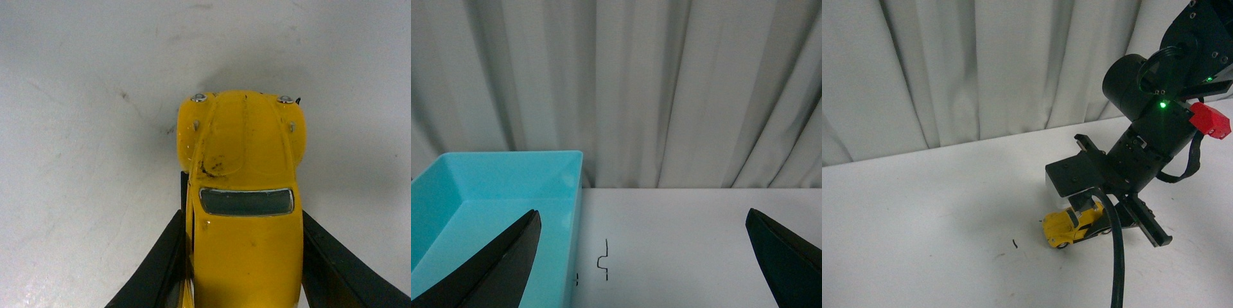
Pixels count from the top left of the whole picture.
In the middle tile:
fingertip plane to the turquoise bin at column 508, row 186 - 300mm
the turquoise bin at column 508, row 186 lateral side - left
